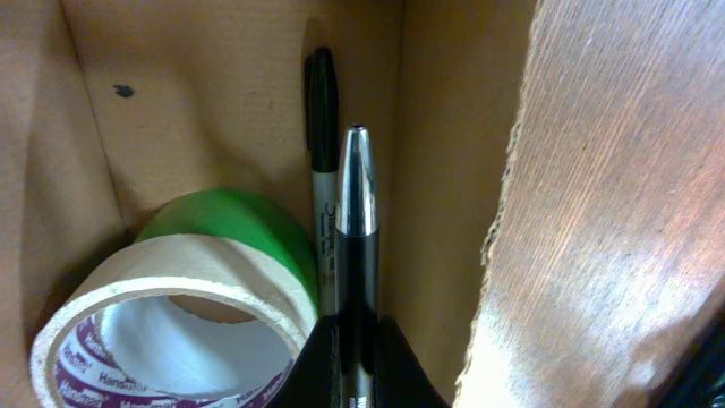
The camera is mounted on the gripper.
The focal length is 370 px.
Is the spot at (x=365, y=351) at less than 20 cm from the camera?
Yep.
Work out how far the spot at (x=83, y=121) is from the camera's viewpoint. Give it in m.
0.150
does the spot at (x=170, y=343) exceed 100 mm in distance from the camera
Yep.
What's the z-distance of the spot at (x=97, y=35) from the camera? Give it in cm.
14.0
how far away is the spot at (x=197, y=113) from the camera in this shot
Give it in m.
0.157
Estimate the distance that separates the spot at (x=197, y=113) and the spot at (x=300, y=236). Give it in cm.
7.1
